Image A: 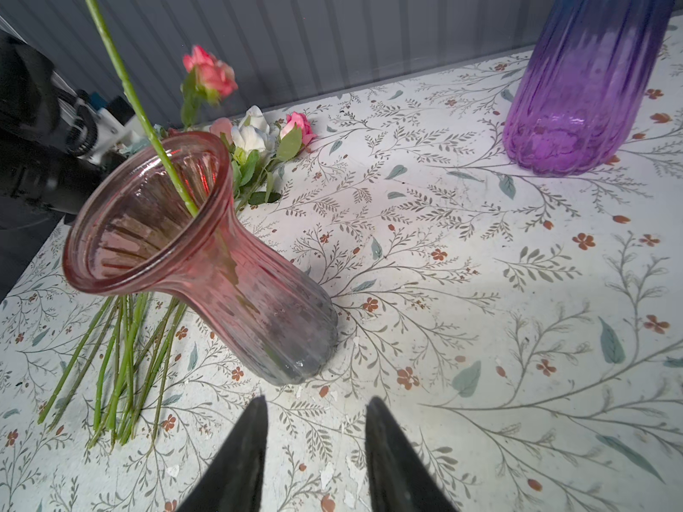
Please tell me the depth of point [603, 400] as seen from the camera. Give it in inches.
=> 9.2 inches.
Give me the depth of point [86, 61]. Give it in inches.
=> 22.1 inches.
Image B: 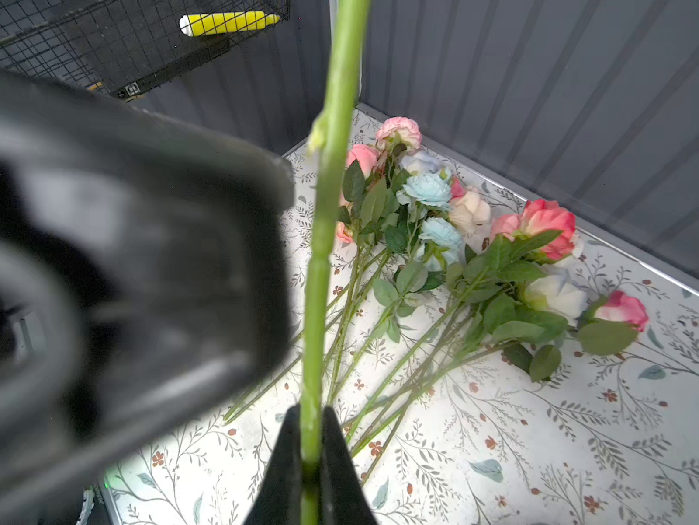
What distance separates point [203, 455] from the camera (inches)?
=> 13.8 inches.
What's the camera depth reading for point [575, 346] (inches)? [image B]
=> 16.5 inches.
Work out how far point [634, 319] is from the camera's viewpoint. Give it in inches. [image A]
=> 10.1 inches.
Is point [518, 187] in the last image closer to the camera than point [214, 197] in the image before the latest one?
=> No.
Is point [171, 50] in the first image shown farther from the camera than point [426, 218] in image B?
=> Yes.
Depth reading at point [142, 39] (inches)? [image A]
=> 20.4 inches.
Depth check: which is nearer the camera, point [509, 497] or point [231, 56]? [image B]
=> Point [509, 497].
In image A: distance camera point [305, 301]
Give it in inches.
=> 9.0 inches.
